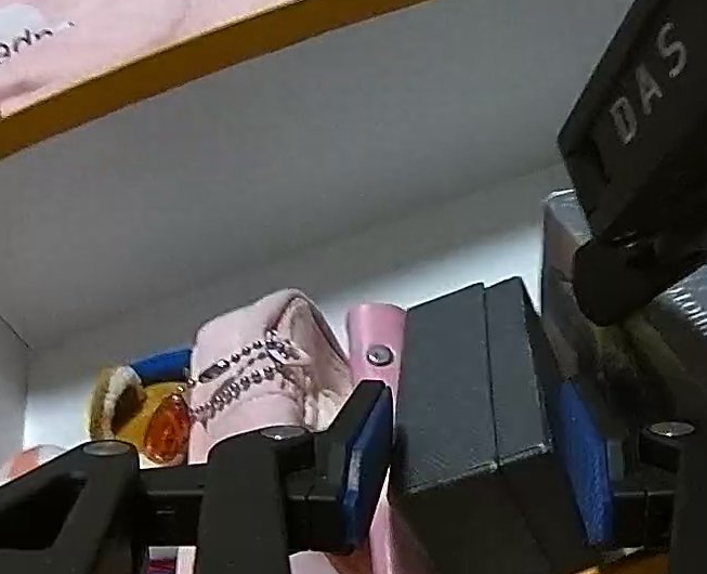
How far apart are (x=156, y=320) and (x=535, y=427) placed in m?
0.223

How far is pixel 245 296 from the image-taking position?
0.323 meters

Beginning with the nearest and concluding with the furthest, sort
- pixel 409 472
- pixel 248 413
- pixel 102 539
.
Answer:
1. pixel 102 539
2. pixel 409 472
3. pixel 248 413

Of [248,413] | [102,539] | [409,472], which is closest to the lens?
[102,539]

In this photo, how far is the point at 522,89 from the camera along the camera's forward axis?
0.975ft

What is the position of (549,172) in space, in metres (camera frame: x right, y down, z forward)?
(0.079, -0.046, 0.321)

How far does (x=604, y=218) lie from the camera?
4.51 inches

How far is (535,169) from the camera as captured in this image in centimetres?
32.3

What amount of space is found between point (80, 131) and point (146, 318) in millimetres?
86

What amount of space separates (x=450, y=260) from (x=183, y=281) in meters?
0.110

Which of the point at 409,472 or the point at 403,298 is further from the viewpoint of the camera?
the point at 403,298

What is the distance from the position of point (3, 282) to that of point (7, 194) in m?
0.043

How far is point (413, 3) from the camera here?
0.268 metres

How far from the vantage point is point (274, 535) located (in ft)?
0.269

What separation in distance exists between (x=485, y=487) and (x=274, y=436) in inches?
1.80

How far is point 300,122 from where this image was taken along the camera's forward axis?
296 millimetres

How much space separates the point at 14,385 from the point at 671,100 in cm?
30.2

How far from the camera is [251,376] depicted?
205mm

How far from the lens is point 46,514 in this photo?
3.47 inches

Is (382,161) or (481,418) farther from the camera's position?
(382,161)

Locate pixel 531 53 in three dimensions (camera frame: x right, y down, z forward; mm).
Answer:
(64, -86, 286)

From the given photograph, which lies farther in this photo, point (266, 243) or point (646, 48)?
point (266, 243)

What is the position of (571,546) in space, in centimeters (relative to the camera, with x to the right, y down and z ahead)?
(3.8, 4.8, 13.9)
